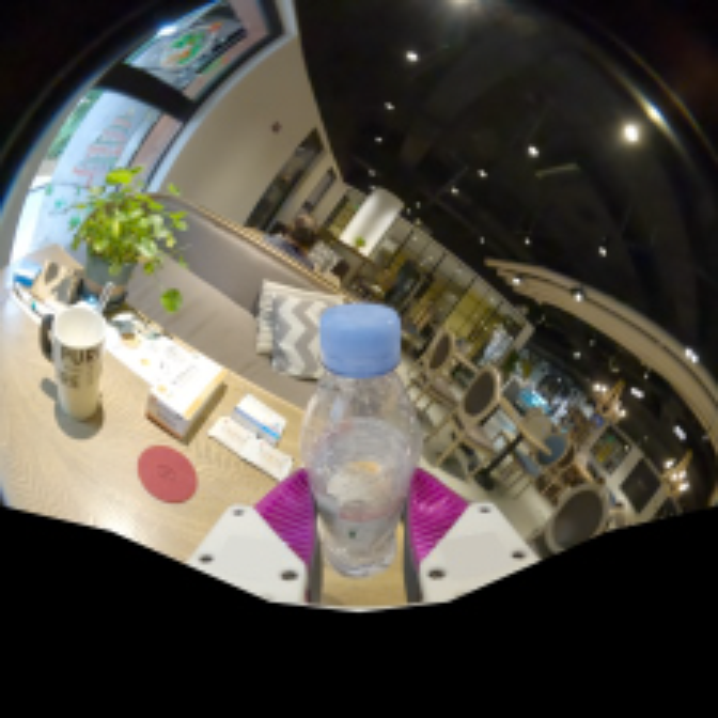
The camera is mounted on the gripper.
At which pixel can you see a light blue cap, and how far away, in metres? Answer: 360,338, 0.08 m
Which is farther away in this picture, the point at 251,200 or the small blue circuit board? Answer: can't see any small blue circuit board
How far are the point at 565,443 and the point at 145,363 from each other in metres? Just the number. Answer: 3.74
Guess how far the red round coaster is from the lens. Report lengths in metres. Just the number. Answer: 0.27
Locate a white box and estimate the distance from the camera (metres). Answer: 177,392, 0.34 m
